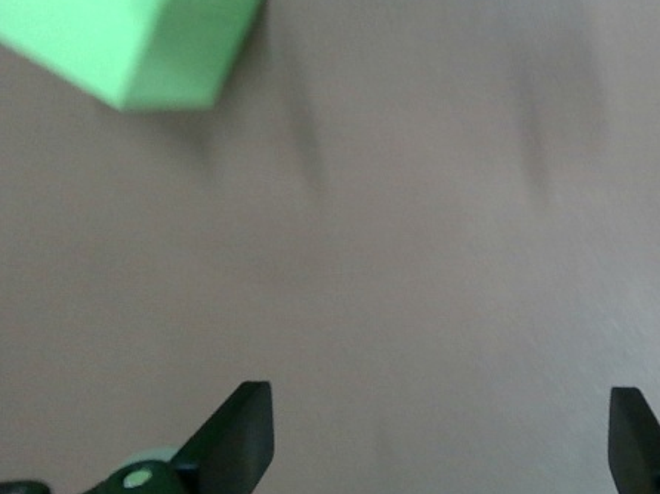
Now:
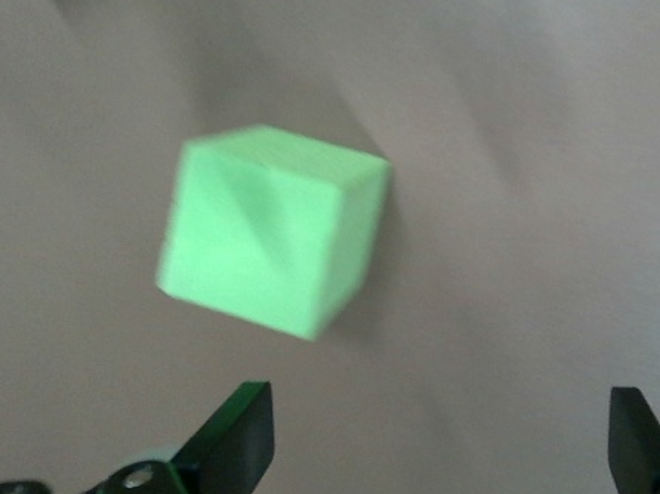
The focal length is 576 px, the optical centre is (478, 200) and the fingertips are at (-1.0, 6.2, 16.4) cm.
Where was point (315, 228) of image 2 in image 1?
out of view
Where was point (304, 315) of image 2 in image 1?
[118, 77]
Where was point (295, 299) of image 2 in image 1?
[112, 57]
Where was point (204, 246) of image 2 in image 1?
out of view
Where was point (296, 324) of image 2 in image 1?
[107, 85]
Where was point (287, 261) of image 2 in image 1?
[113, 11]
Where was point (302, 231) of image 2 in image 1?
out of view
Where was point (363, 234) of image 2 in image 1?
[218, 38]
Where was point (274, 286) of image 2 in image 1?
[92, 36]
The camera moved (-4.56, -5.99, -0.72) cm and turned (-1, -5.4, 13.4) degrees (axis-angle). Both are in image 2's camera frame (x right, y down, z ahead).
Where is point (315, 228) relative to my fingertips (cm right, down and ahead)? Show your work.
In image 1: out of view, so can't triangulate
Depth by eye: about 20.1 cm
Right of the camera = (x - centre x) * depth / focal length = (315 - 478) * 20.1 / 576 = -5.7 cm
Down from the camera = (y - centre y) * depth / focal length = (228 - 200) * 20.1 / 576 = 1.0 cm
From the fingertips = (right, down, depth) - fingertips = (-5.7, 1.0, 20.1) - (-1.0, 6.2, 16.4) = (-4.7, -5.2, 3.7) cm
Between the fingers? no
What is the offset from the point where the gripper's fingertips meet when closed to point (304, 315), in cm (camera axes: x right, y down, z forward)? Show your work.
In image 1: (118, 77)
Lens distortion: small
Without the rotation = (118, 77) rotated by (1, 5.4, -13.4) degrees = (170, 150)
Parallax in y = 150 - 315 = -165 px
Pixels from centre = 150 - 200 = -50 px
Depth = (focal length * move down - pixels from centre * move ahead) / parallax = (576 * (-5.99) - (-50) * (-0.72)) / (-165) = (-3450.24 - 36) / (-165) = -3486.24 / (-165) = 21.1 cm
Right of the camera = (x - centre x) * depth / focal length = (304 - 478) * 21.1 / 576 = -6.4 cm
Down from the camera = (y - centre y) * depth / focal length = (315 - 200) * 21.1 / 576 = 4.2 cm
From the fingertips = (right, down, depth) - fingertips = (-6.4, 4.2, 21.1) - (-1.0, 6.2, 16.4) = (-5.4, -2.0, 4.7) cm
Between the fingers? no
